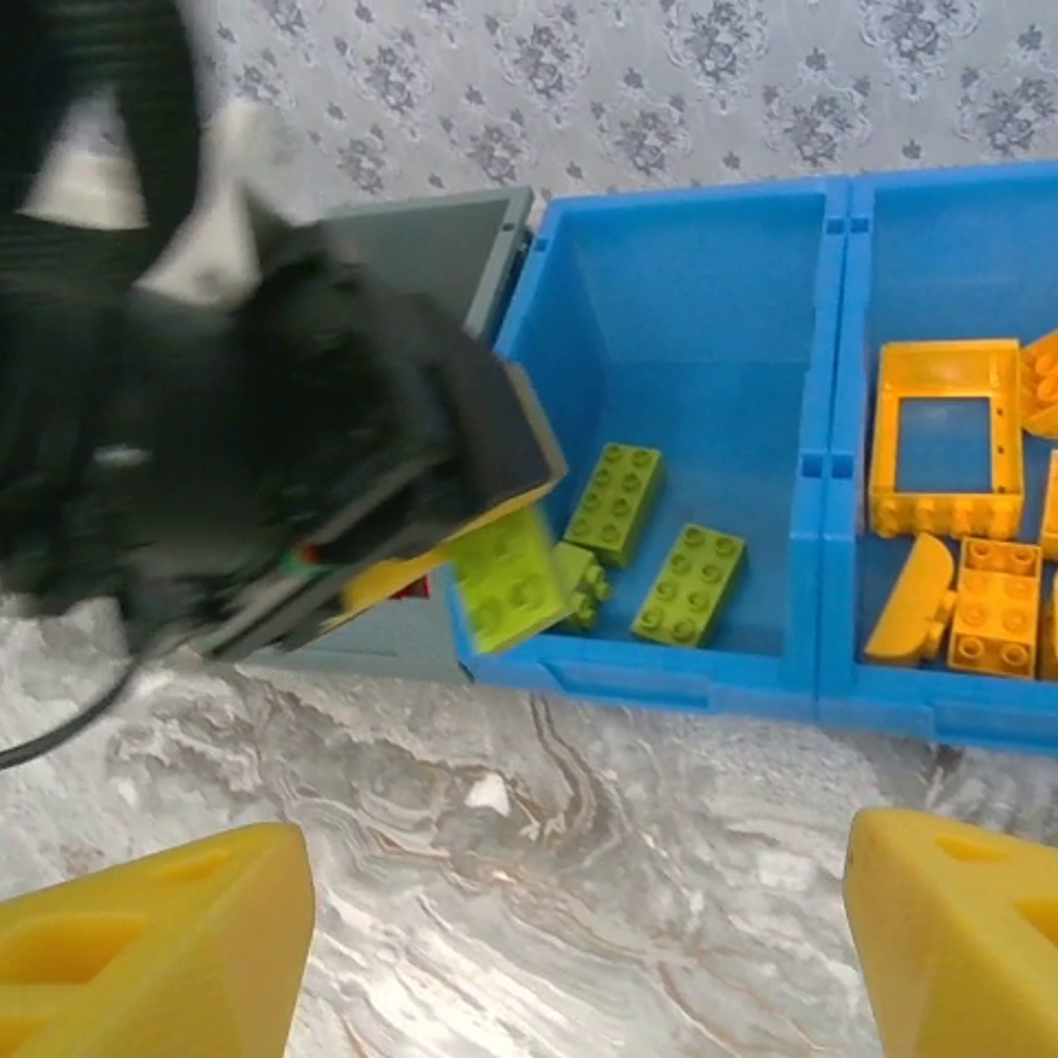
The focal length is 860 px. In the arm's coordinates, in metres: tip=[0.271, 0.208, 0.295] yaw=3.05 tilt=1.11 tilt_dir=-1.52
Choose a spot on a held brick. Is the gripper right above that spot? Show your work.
Held brick: at (503, 578)
Where the gripper would land: below the picture
Offset right in the picture ≈ -0.047 m
Offset up in the picture ≈ 0.108 m
Picture right, in the arm's axes = (cos(yaw), sin(yaw)) = (cos(3.05), sin(3.05)) = (-0.996, 0.091)
Picture up, in the arm's axes = (-sin(yaw), cos(yaw)) = (-0.091, -0.996)
Move = offset right × picture right + offset up × picture up = -0.047 × (-0.996, 0.091) + 0.108 × (-0.091, -0.996) = (0.037, -0.112) m
Target = tip + move = (0.271, 0.208) + (0.037, -0.112) = (0.308, 0.096) m
Distance to move = √(0.037² + (-0.112)²) = 0.118 m
Lined up (within 0.02 m)? 0.118 ≥ 0.02, so no
